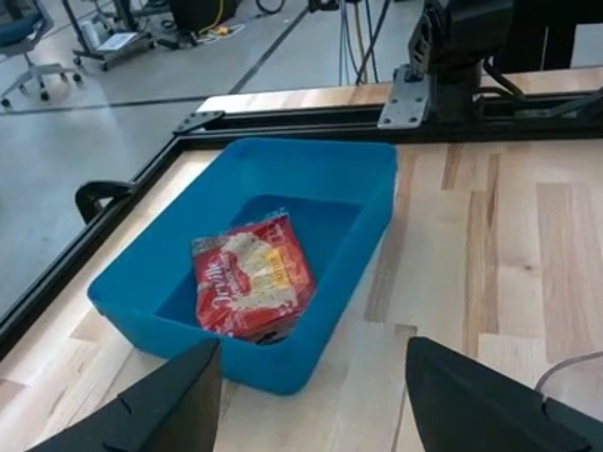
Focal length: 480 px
As far as I can tell, the snack packet is 41.1 centimetres from the camera.
